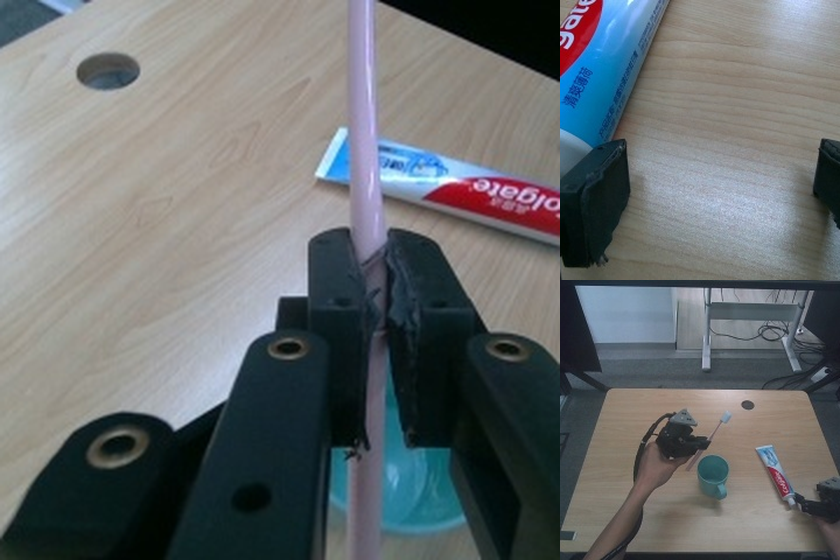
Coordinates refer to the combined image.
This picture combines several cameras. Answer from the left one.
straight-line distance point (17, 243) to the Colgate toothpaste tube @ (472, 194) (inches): 12
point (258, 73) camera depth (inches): 17
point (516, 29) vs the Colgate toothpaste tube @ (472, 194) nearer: Colgate toothpaste tube @ (472, 194)
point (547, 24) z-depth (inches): 20
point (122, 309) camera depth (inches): 12
